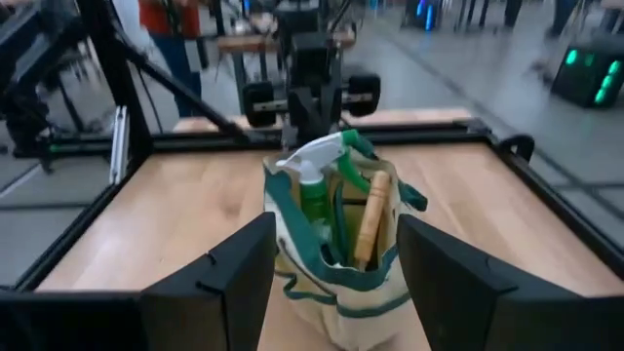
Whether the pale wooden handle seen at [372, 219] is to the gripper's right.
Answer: yes
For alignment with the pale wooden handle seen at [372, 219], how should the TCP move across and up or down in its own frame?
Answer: Move 2.0 in to the right and 3.9 in down.
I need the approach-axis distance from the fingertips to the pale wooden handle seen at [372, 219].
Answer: Around 7.3 in to go.
